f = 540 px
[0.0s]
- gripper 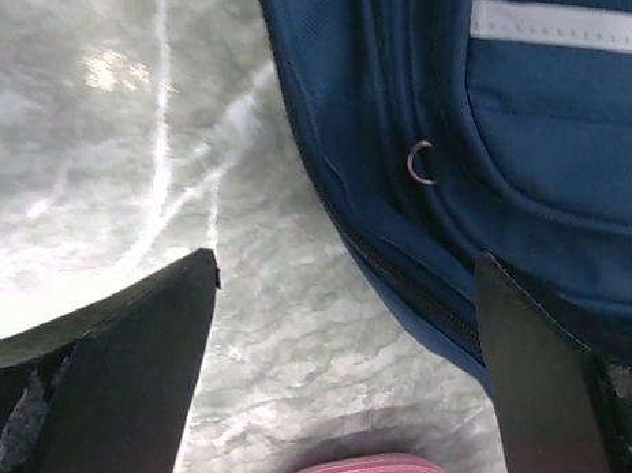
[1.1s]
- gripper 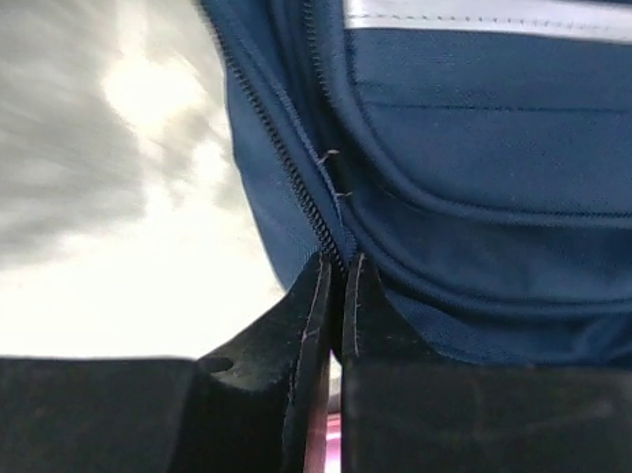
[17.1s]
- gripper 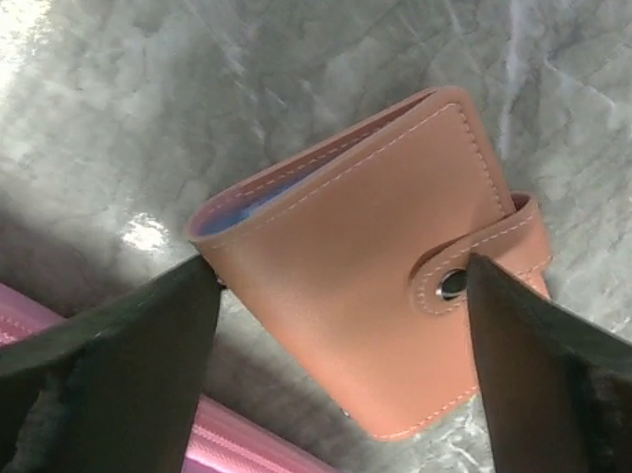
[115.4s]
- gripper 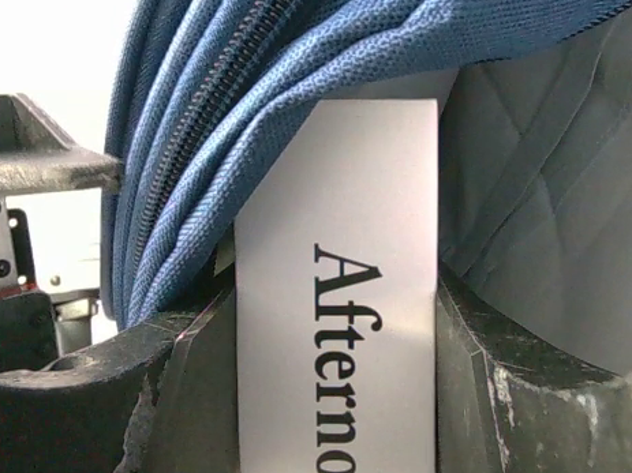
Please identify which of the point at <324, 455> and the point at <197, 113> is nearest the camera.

the point at <197, 113>

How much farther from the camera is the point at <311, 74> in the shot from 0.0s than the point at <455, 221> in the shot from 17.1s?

2.1cm

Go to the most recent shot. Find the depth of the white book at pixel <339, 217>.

11.3cm

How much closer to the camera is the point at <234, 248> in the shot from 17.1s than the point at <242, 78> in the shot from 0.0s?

6.1cm

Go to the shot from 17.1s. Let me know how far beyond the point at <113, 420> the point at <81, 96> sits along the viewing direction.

2.9cm

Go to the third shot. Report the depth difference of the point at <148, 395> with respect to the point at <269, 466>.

-7.1cm

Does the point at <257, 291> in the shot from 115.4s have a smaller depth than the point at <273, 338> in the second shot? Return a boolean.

false

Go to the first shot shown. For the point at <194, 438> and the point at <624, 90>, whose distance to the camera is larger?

the point at <194, 438>

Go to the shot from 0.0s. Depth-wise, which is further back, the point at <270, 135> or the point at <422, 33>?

the point at <270, 135>

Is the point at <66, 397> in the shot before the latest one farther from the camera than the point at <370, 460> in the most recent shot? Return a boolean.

false

